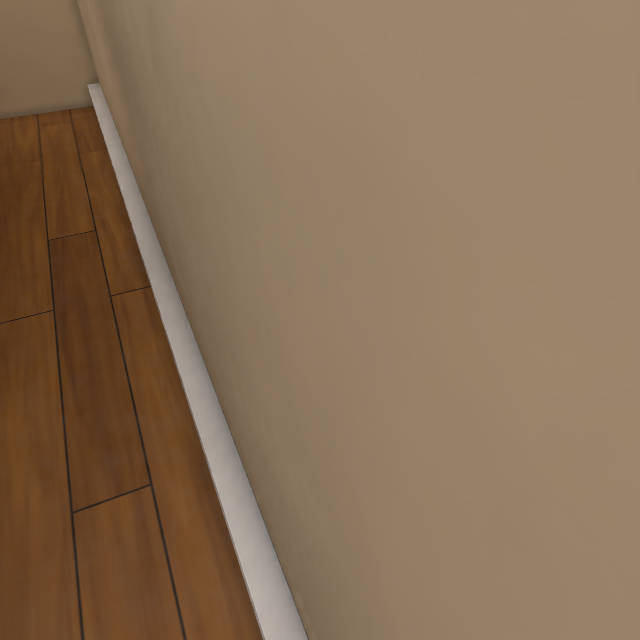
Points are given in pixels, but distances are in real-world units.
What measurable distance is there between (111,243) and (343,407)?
1.382 m

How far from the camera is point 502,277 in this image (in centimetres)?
11.2

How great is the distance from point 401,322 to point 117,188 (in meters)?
1.746

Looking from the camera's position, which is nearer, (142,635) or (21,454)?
(142,635)

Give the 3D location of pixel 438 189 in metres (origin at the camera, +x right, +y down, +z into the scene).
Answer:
(0.029, -0.032, 0.125)

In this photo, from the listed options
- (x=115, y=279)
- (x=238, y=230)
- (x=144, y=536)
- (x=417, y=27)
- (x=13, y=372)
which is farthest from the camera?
(x=115, y=279)

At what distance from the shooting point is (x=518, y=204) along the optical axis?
102mm

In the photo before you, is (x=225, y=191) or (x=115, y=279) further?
(x=115, y=279)

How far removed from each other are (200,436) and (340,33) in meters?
0.798

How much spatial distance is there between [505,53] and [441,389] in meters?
0.089

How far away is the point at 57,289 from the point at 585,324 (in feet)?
4.624

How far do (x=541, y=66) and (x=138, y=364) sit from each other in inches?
44.13

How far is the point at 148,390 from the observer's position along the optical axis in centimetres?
106.0

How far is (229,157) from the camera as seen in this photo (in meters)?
0.323

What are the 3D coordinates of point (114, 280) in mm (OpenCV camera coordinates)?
(-530, -102, 1335)

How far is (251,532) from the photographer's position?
0.744m

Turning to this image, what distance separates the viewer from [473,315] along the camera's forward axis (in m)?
0.126

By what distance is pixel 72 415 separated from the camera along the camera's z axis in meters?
1.013

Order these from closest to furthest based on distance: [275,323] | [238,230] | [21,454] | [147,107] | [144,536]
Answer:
[275,323] < [238,230] < [147,107] < [144,536] < [21,454]

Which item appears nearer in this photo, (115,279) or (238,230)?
(238,230)

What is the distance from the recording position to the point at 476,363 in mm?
131

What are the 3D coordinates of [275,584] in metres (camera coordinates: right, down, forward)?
(-0.059, 0.353, 0.691)

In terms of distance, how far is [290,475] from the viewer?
43.7 cm
